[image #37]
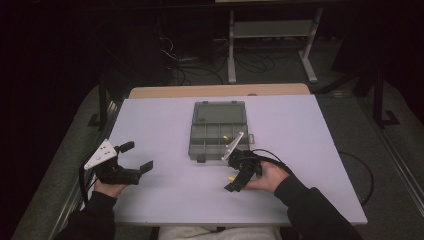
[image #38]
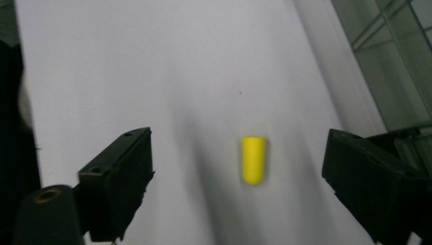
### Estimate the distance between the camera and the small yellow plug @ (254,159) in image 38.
It's 11 centimetres away.

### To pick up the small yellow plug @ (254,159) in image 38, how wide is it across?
Probably around 1 centimetre.

